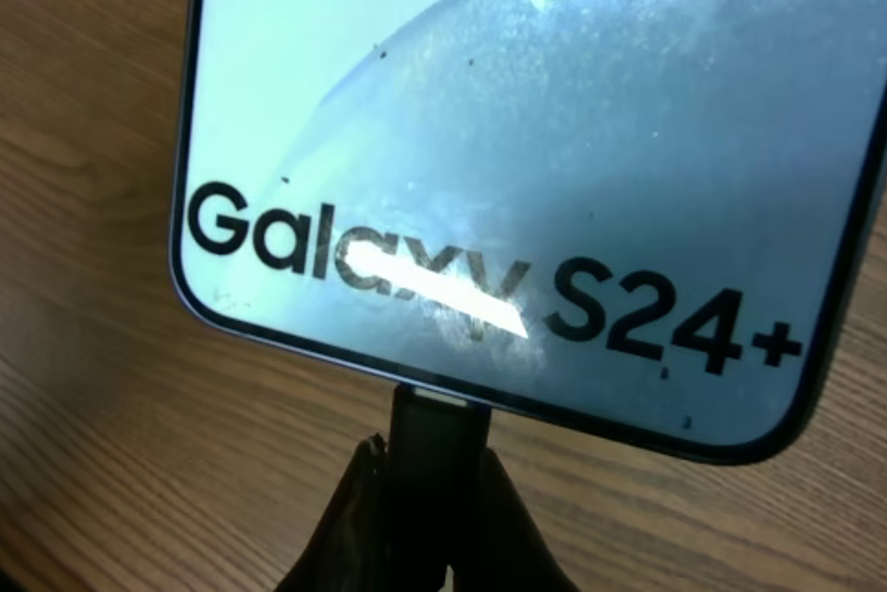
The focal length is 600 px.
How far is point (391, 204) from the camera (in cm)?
6.5
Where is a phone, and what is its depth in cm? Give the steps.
Position in the image: (539, 134)
Opposite edges: (180, 143), (876, 201)
Apparent size = √((876 - 180)² + (201 - 143)²) = 698 px
Physical size ≈ 7.4 cm
Distance from the camera = focal length · physical size / apparent size = 600 · 7.4 / 698 = 6.4 cm
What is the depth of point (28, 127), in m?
0.36
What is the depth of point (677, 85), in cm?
5.8
